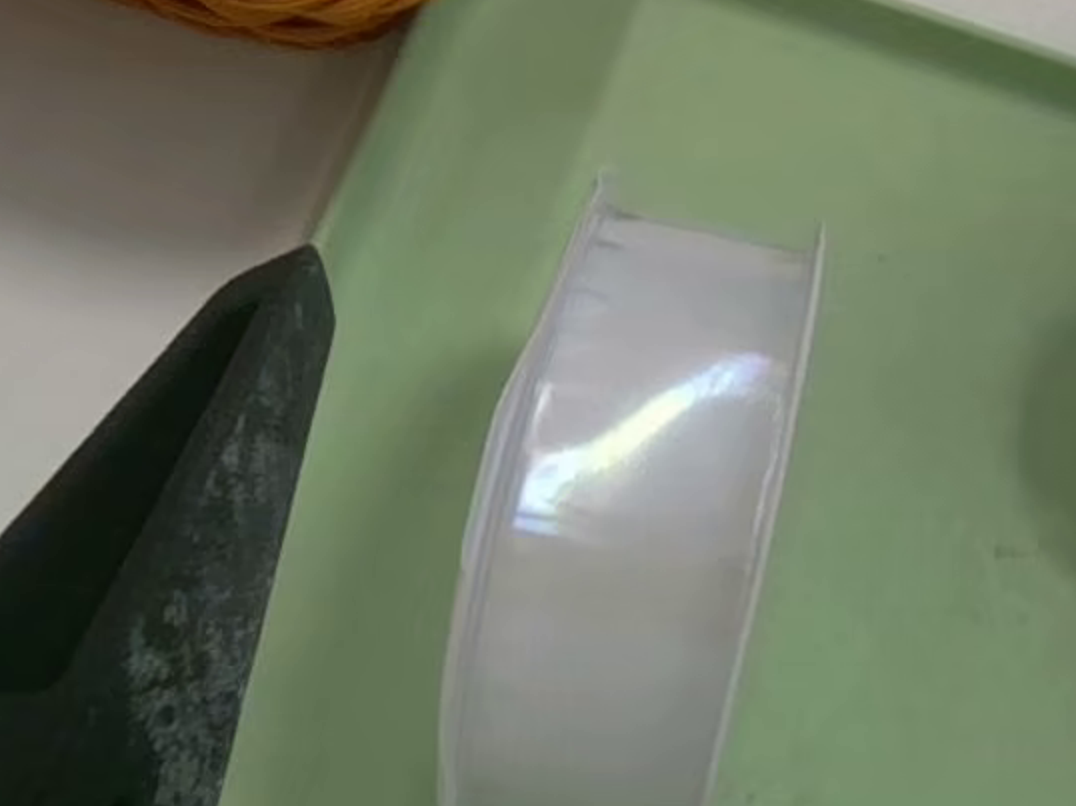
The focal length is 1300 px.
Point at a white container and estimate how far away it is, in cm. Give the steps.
Location: (633, 467)
Edges: (472, 501), (763, 563)
Apparent size = sqrt((763 - 472)**2 + (563 - 501)**2) = 298 px
Physical size ~ 3.6 cm
Depth = focal length * physical size / apparent size = 1300 * 3.6 / 298 = 15.7 cm
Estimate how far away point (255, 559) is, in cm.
10.2
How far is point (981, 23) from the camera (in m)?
0.303
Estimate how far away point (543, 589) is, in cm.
15.5
